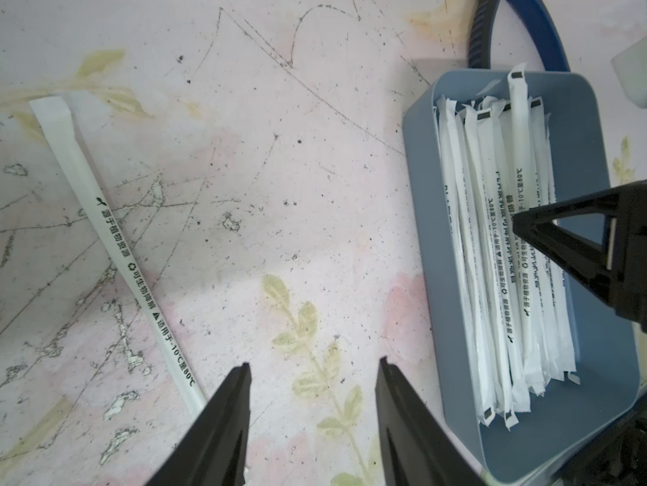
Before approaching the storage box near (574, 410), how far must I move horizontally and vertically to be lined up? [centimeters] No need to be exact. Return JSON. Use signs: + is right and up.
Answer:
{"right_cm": 21, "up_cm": -15}
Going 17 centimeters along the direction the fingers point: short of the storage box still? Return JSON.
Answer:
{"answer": false}
